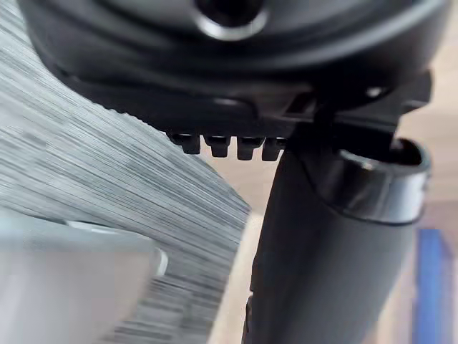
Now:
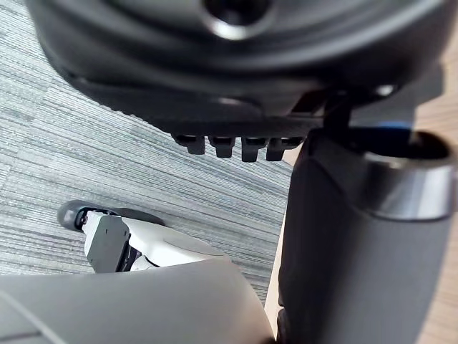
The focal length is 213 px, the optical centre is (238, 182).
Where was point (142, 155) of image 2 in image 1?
[133, 184]
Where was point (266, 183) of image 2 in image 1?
[229, 218]
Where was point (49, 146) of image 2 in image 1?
[56, 169]
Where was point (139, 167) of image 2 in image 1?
[129, 194]
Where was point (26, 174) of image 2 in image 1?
[31, 190]
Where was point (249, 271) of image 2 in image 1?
[207, 292]
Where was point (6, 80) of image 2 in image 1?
[30, 110]
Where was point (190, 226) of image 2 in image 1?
[163, 248]
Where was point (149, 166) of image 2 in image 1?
[138, 194]
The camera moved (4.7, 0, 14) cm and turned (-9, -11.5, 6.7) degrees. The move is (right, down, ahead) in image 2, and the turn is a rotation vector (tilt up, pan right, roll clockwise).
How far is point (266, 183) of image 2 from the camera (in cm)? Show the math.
Same point in image 1: (229, 218)
Lens distortion: small
Corrected for the turn = (229, 218) rotated by (9, 11.5, -6.7) degrees = (274, 183)
Shift in x = 274 - 266 = 8 px, too small to triangulate
Estimated depth ≈ 60.1 cm
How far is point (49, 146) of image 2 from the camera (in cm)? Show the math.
Same point in image 1: (56, 169)
Lens distortion: small
Corrected for the turn = (56, 169) rotated by (9, 11.5, -6.7) degrees = (116, 156)
Shift in x = 116 - 49 = 67 px
Pixels from centre = 116 - 238 = -122 px
Depth = (focal length × move right - pixels from centre × move ahead) / shift = (213 × 4.7 - (-122) × 14) / 67 = (1001.1 - (-1708)) / 67 = 2709.1 / 67 = 40.4 cm
